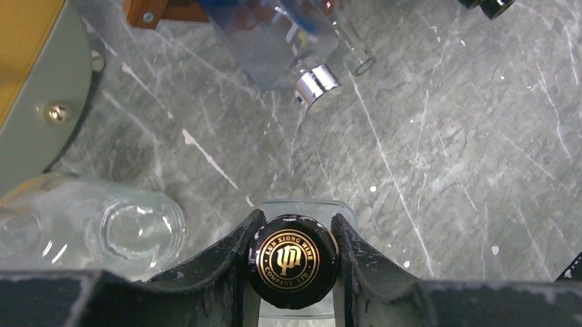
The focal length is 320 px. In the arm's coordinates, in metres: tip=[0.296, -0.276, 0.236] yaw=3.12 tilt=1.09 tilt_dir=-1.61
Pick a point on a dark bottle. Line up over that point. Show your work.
Dark bottle: pixel (294, 248)
Going straight down, the gripper lands at: (300, 217)
Offset right in the picture ≈ -0.002 m
Offset up in the picture ≈ -0.014 m
Picture right, in the arm's axes = (cos(yaw), sin(yaw)) = (cos(3.12), sin(3.12)) = (-1.000, 0.022)
Picture up, in the arm's axes = (-sin(yaw), cos(yaw)) = (-0.022, -1.000)
Move = offset right * picture right + offset up * picture up = -0.002 * (-1.000, 0.022) + (-0.014) * (-0.022, -1.000) = (0.002, 0.014) m
New position = tip + move = (0.296, -0.276) + (0.002, 0.014) = (0.298, -0.262) m
Distance to move = sqrt(0.002^2 + 0.014^2) = 0.014 m
Lined up already (within 0.02 m)? 0.014 < 0.02, so yes
